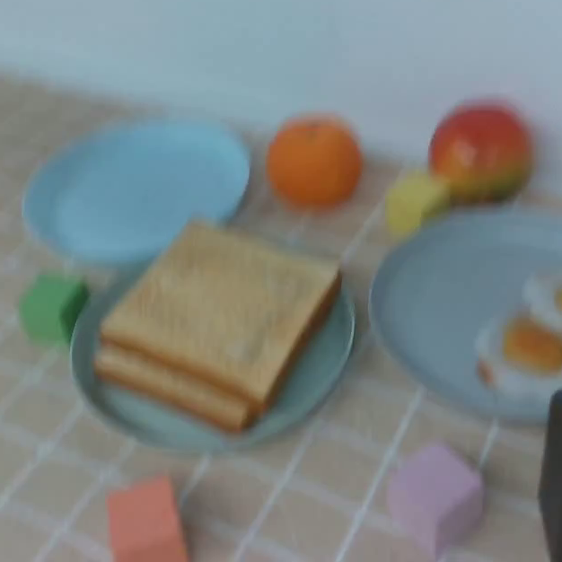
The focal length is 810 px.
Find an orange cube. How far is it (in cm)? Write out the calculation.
Pixel: (144, 529)
Endpoints: (109, 531), (179, 517)
Span in the image = √((179 − 109)² + (531 − 517)²) = 71 px
Real span ≈ 3.5 cm
Distance = focal length × real span ÷ span in the image = 810 × 3.5 ÷ 71 = 39.9 cm
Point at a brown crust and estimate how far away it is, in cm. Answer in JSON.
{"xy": [229, 385], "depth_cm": 47.5}
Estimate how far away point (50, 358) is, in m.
0.556
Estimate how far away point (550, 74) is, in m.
0.600
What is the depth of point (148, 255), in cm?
60.8
